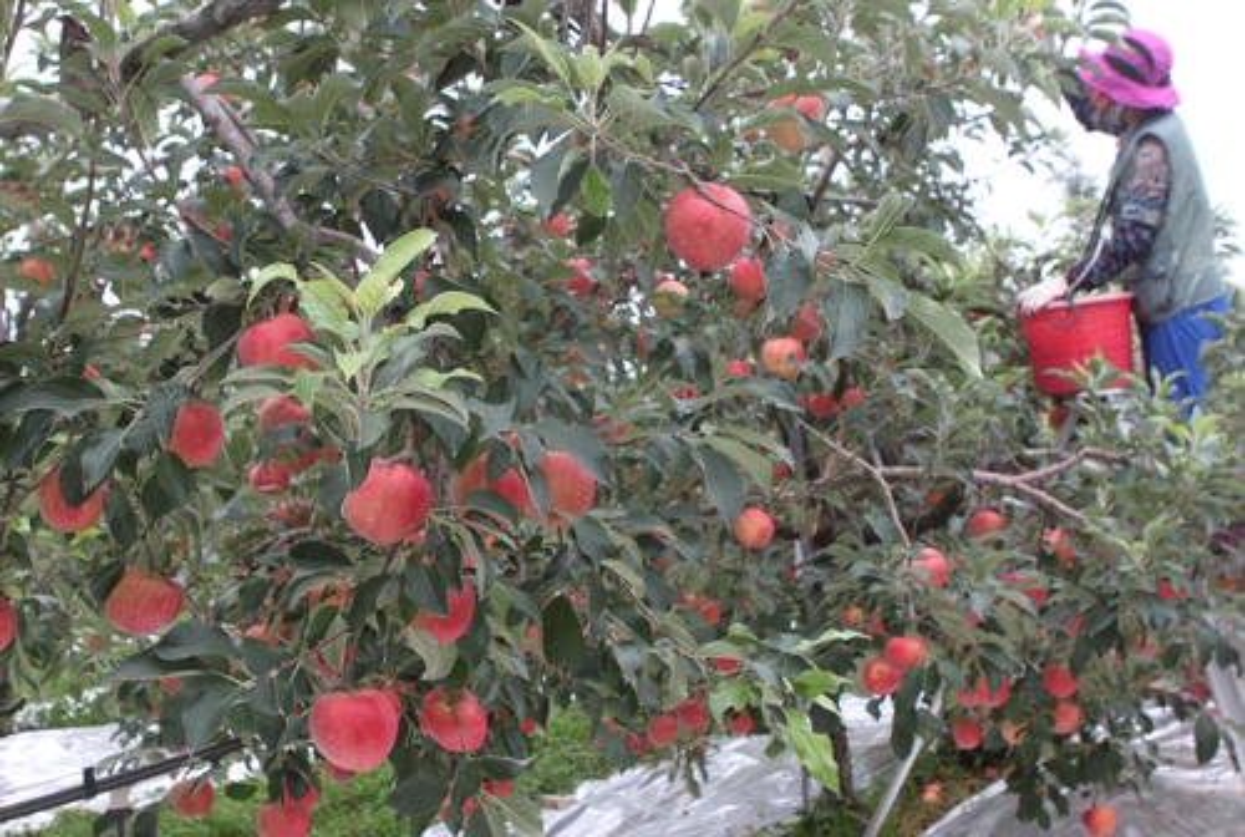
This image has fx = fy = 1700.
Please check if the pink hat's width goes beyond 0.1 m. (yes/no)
yes
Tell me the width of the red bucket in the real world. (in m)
0.29 m
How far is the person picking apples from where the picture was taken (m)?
4.40 m
